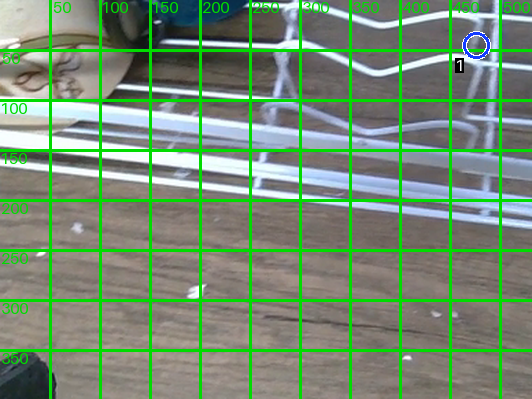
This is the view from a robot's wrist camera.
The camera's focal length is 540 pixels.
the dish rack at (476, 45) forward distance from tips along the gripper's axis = 237mm
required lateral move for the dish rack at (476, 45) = right
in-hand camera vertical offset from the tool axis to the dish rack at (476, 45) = 21mm up
